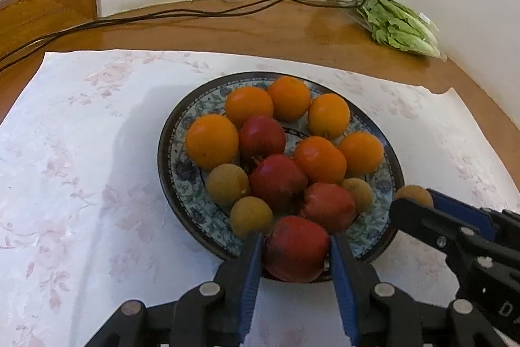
Range to the red fruit located at (296,249)?
=> 108 mm
Estimate the red fruit located at (296,249)'s real width, not how big it looks in the image.
=> 27 mm
distance from camera to the white floral cloth?
=> 133 mm
How far away does the patterned oval plate sit from the point where this was shot?
=> 139 mm
